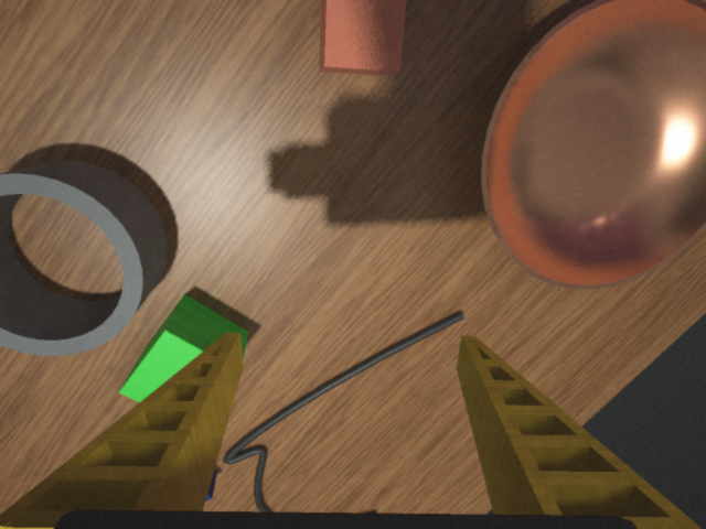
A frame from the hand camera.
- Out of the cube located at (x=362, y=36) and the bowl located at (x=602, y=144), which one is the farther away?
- The bowl, by depth.
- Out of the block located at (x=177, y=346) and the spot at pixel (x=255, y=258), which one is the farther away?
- The spot at pixel (x=255, y=258), by depth.
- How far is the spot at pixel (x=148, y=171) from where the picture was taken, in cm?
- Maybe 24.6 centimeters.
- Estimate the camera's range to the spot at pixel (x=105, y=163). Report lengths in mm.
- 242 millimeters from the camera.
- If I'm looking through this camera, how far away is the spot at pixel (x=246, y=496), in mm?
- Maybe 339 millimeters.
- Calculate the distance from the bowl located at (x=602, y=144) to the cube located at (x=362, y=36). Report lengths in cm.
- Looks like 17.2 centimeters.
